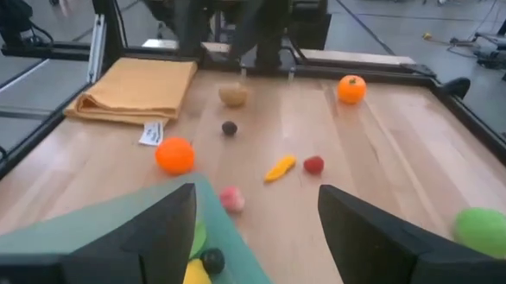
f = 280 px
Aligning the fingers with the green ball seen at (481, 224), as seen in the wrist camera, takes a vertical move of 4.6 inches down.
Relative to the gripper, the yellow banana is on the right.
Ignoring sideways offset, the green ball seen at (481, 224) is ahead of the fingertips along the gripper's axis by 5.9 inches.
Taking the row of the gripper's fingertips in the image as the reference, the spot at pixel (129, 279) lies below it.
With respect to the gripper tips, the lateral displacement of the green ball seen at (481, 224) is 9.9 inches right.
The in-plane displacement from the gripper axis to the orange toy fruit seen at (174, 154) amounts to 3.5 inches left and 3.0 inches down.
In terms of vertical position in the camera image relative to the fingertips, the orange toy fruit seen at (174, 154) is further up.
